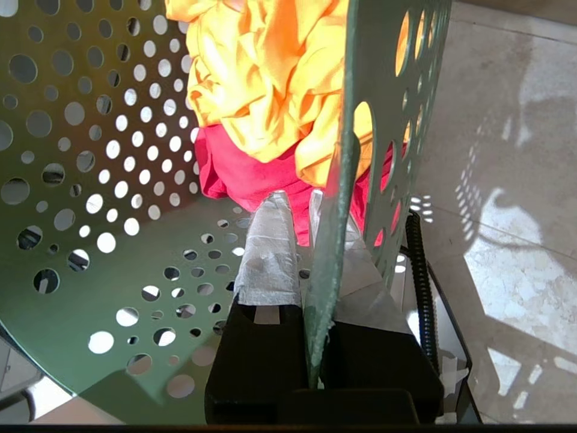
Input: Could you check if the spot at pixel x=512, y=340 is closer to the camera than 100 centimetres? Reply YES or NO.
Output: YES
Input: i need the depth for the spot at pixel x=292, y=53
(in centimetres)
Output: 24.8
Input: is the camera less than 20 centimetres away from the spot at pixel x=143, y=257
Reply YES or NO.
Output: NO
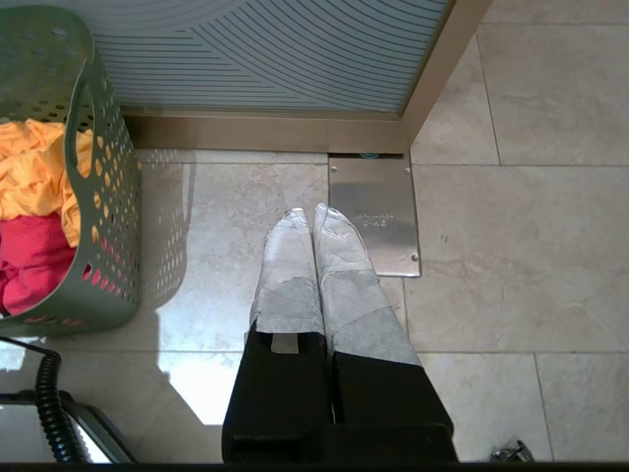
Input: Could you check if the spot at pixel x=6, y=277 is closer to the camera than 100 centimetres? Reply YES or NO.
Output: YES
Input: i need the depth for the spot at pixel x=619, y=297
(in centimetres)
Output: 72.9
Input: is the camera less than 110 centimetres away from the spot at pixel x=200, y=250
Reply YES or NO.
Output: YES
